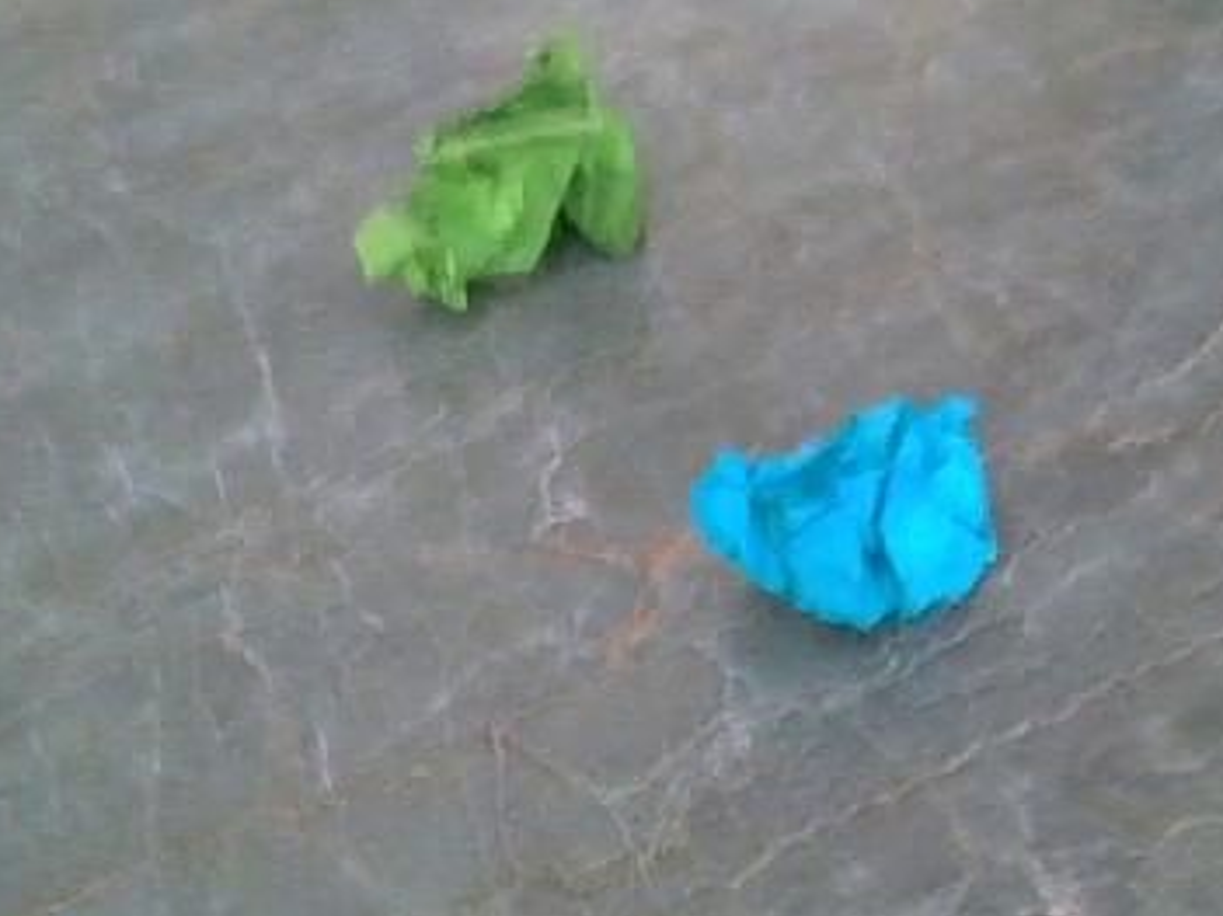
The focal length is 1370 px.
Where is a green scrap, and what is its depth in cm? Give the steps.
Pixel: (531, 165)
Endpoints: (366, 279), (624, 126)
Span in the image = sqrt((624 - 366)**2 + (279 - 126)**2) = 300 px
True span ~ 5.7 cm
Depth = focal length * true span / span in the image = 1370 * 5.7 / 300 = 26.0 cm
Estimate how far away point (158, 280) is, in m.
0.279
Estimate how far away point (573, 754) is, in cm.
19.9
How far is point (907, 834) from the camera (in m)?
0.188
